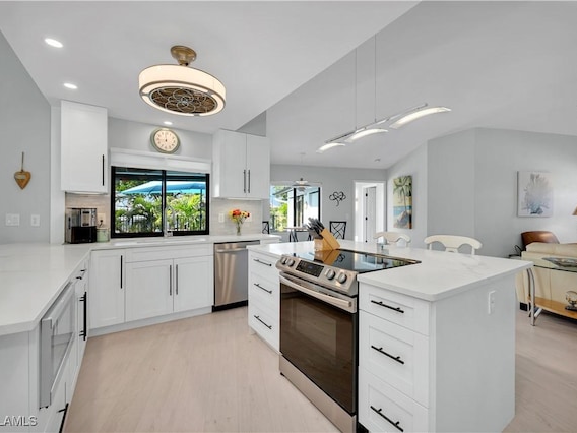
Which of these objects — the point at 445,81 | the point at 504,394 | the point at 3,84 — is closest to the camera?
the point at 504,394

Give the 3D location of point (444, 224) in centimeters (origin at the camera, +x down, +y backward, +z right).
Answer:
(16, -585, 337)

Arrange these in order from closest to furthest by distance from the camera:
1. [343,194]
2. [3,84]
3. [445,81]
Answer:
[3,84], [445,81], [343,194]

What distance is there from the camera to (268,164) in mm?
4136

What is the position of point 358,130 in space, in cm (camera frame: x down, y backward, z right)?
(-82, -258, 66)

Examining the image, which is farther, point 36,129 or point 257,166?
point 257,166

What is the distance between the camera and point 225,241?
11.3 feet

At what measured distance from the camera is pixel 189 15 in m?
1.67

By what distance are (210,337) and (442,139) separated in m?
5.88

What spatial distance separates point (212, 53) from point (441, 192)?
550 cm

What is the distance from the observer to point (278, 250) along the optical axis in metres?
2.43

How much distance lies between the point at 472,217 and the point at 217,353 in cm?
516

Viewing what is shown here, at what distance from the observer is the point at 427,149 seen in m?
6.05

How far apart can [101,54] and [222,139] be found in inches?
69.9

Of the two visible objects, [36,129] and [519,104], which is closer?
[36,129]

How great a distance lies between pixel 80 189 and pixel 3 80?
1301 mm

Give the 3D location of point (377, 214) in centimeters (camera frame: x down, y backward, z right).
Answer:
(-5, -842, 276)

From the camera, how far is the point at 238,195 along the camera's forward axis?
3.88m

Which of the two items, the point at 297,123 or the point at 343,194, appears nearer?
the point at 297,123

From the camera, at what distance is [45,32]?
1801 millimetres

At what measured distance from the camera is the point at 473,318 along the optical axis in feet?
4.32

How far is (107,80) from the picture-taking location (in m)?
2.45

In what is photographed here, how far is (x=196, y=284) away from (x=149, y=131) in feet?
6.70
